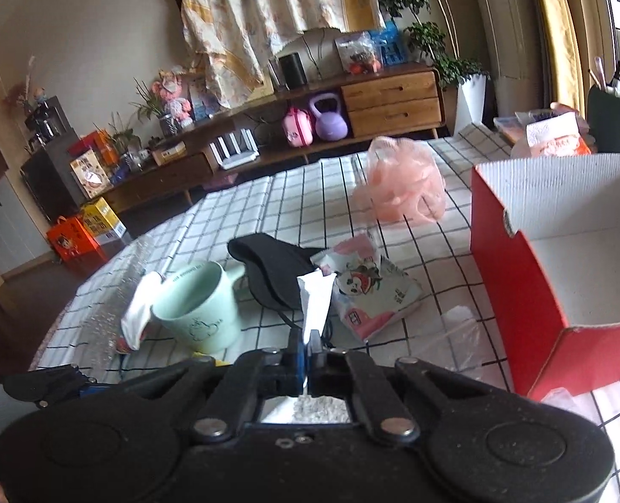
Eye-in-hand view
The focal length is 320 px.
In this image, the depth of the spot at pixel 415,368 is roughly 3.2 inches.
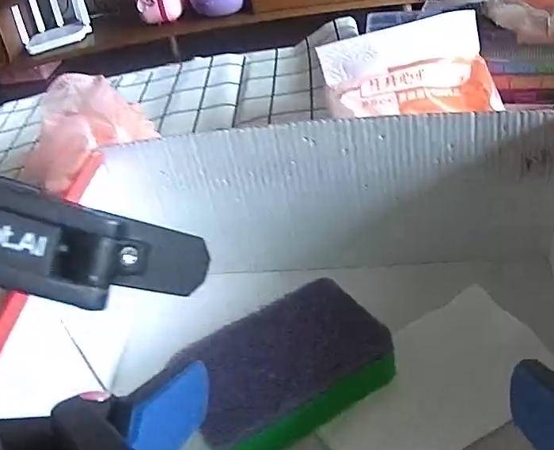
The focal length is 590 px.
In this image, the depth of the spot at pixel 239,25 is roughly 66.2 inches.
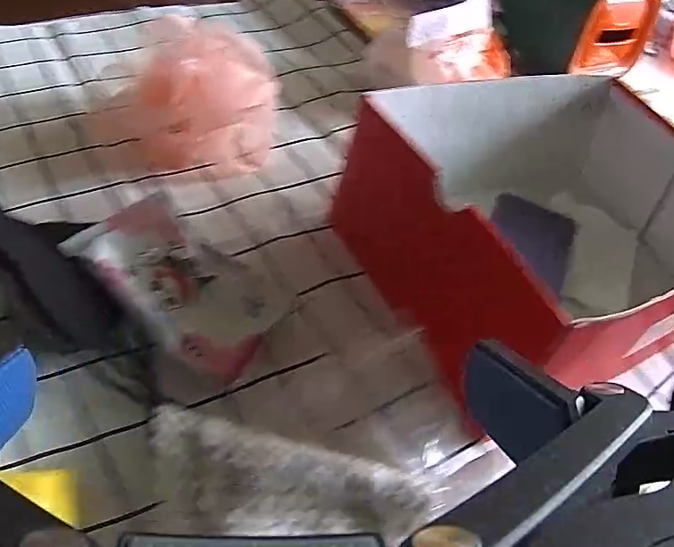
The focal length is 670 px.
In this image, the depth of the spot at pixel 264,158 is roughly 20.0 inches.
